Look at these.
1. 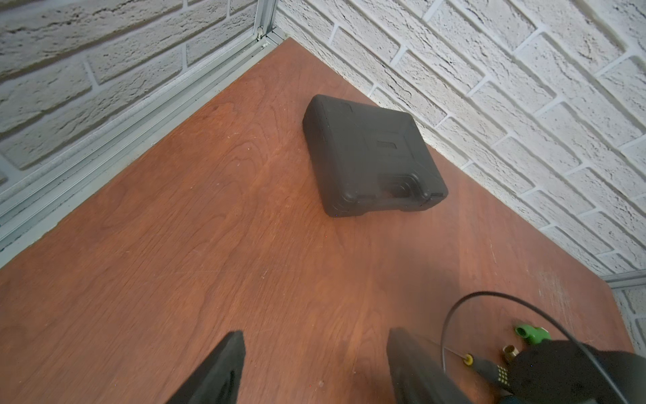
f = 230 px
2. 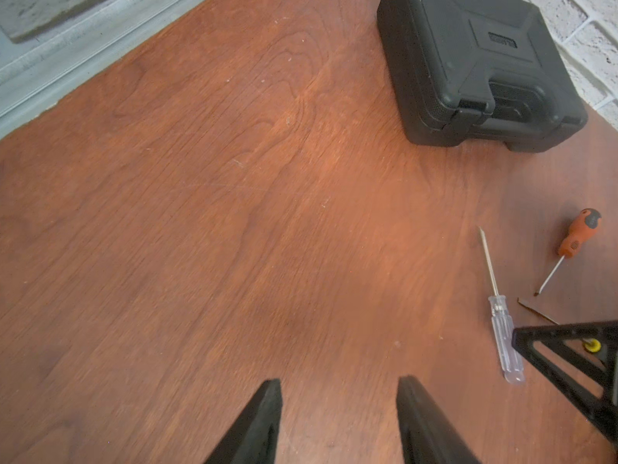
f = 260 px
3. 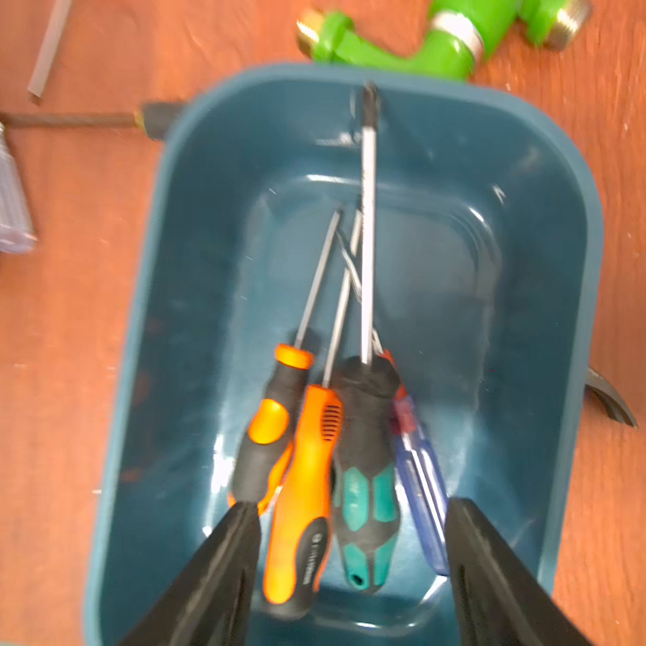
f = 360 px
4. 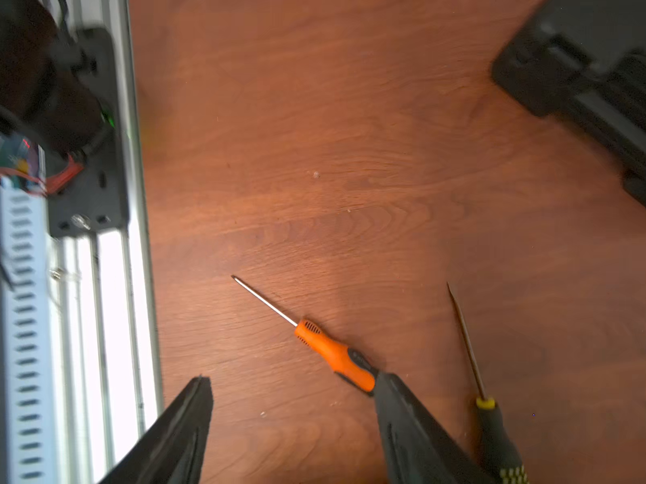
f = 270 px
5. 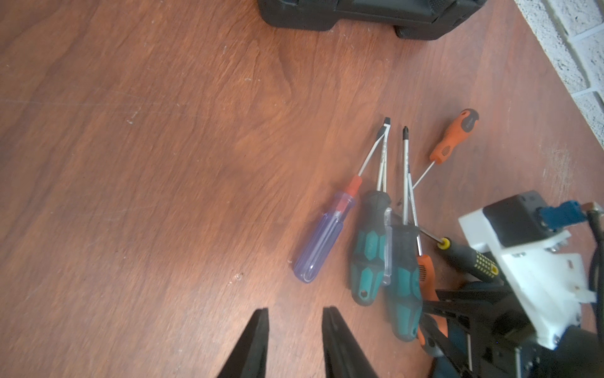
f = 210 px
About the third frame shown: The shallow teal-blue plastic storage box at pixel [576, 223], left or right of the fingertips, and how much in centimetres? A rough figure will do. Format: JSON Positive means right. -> {"right_cm": 8}
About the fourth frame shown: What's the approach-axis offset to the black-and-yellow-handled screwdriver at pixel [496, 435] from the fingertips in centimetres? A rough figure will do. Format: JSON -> {"value_cm": 7}
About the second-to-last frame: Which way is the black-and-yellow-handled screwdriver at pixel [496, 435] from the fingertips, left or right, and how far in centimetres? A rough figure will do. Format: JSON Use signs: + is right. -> {"right_cm": 16}
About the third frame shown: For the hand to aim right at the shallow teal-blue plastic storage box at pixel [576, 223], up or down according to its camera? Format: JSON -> {"value": "up"}
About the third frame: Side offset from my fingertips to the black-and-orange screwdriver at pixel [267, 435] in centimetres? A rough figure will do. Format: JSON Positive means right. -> {"right_cm": -4}
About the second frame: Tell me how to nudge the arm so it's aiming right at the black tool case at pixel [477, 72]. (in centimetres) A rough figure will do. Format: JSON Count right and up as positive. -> {"right_cm": 14, "up_cm": 11}
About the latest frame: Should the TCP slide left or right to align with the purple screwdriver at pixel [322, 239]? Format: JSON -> {"value": "right"}
